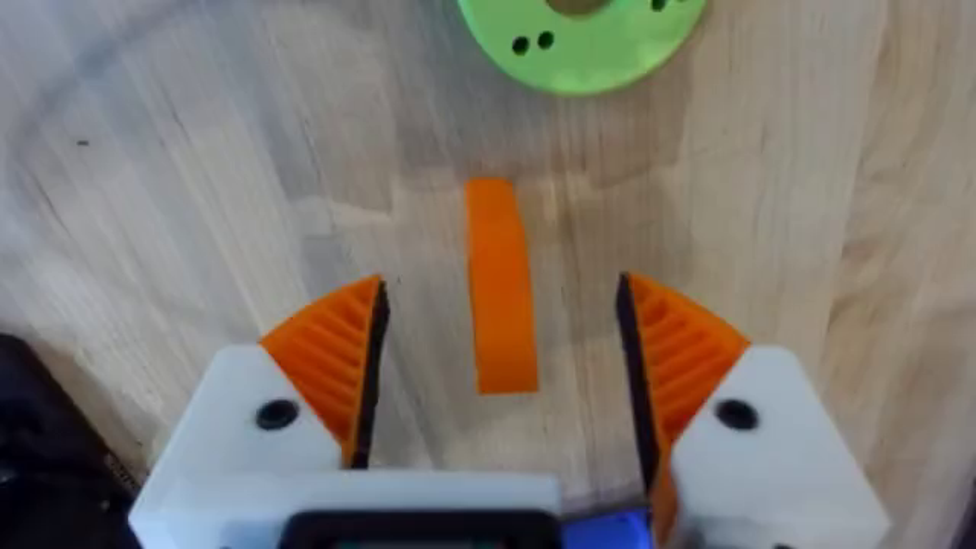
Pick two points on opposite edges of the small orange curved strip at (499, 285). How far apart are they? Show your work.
Physical size ~ 1.9 cm
Edges: (469, 288), (530, 283)
Size in the image = sqrt((530 - 469)**2 + (288 - 283)**2) = 61 px
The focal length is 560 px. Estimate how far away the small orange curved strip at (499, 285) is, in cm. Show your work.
Distance = focal length * physical size / size in the image = 560 * 1.9 / 61 = 17.4 cm
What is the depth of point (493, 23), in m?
0.186
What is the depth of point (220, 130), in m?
0.211
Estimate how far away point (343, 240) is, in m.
0.240
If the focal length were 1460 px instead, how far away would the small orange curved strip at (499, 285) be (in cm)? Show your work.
Distance = focal length * physical size / size in the image = 1460 * 1.9 / 61 = 45.5 cm
